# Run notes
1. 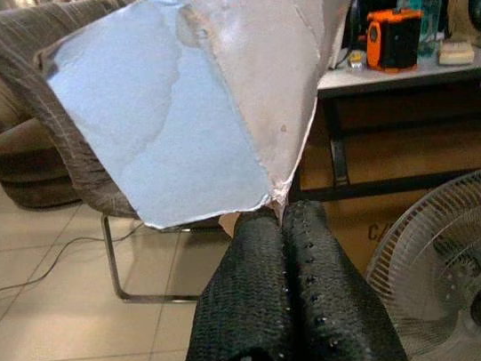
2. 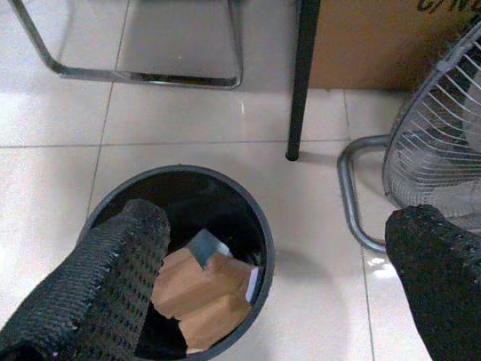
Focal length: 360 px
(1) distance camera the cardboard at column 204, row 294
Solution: 54.9 centimeters
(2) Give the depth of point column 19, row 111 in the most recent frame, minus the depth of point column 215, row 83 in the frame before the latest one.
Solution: 80.8 centimeters
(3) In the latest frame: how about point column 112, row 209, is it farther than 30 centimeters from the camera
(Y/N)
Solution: Y
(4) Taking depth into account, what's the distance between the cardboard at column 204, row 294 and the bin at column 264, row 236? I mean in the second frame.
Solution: 16.8 centimeters
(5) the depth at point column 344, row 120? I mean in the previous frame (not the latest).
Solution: 73.9 centimeters
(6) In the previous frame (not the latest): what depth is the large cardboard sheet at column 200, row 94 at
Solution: 7.7 centimeters
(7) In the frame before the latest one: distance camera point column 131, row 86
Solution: 7.4 centimeters
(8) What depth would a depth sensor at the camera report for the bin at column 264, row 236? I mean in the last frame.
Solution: 45.0 centimeters
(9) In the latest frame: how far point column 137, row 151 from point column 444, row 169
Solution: 62.3 centimeters
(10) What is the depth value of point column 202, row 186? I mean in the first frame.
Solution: 8.5 centimeters
